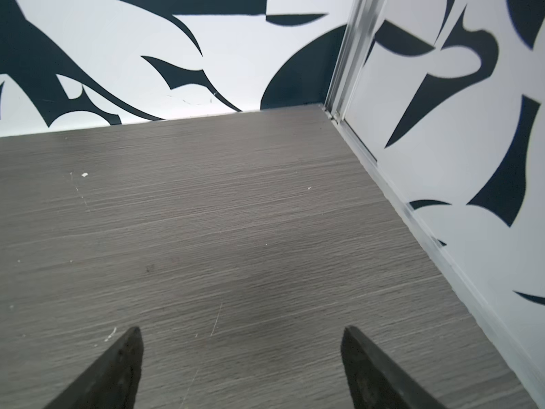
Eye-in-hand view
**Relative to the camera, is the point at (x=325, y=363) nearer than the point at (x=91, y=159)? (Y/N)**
Y

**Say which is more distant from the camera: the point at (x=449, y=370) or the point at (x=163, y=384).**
the point at (x=449, y=370)

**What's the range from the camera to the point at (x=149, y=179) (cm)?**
29.7 cm

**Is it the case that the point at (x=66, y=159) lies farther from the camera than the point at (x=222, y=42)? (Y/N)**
N

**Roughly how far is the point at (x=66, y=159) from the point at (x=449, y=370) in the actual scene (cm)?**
49.8 cm

